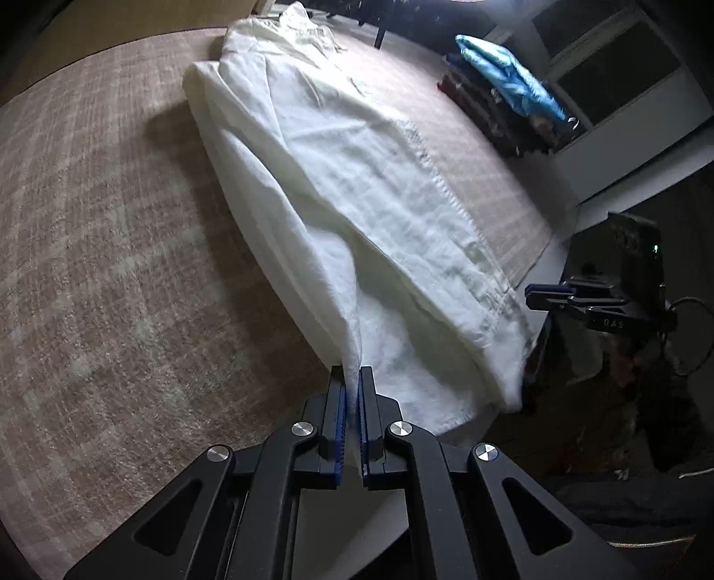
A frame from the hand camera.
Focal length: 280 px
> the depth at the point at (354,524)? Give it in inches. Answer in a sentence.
In camera coordinates, the point at (354,524) has a depth of 5 in.
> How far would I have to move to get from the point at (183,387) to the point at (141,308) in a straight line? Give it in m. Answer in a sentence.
The estimated distance from the point at (141,308) to the point at (183,387) is 0.05 m.
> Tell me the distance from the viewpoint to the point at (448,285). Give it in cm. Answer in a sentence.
Relative to the camera, the point at (448,285) sits at a depth of 21 cm.
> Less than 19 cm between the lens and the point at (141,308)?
yes
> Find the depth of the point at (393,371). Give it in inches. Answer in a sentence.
Measured from the camera, the point at (393,371) is 7 in away.
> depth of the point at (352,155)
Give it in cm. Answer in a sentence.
Seen from the camera, the point at (352,155) lies at a depth of 20 cm.
